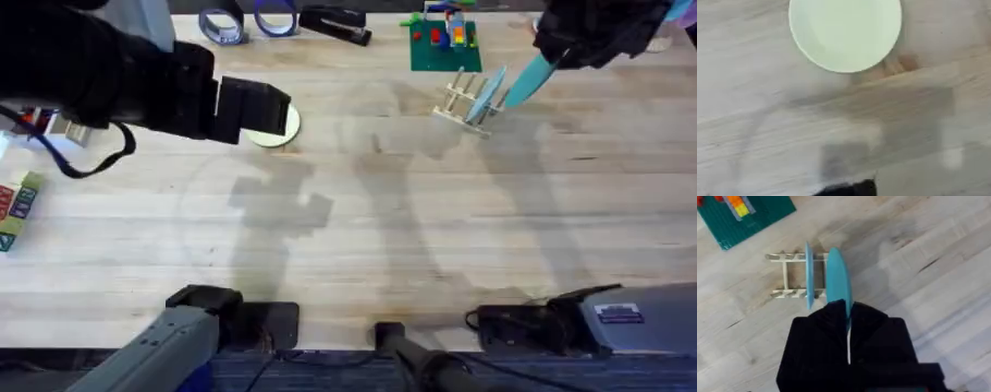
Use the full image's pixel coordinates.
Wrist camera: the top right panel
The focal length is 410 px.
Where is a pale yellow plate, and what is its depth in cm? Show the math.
Pixel: (846, 14)
Edge pixels: (788, 16), (902, 16)
Apparent size = 902 - 788 = 114 px
Real size ≈ 11.7 cm
Distance from the camera = focal length * real size / apparent size = 410 * 11.7 / 114 = 42.1 cm
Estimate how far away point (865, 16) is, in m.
0.423
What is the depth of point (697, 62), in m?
0.424
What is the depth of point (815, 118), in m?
0.434
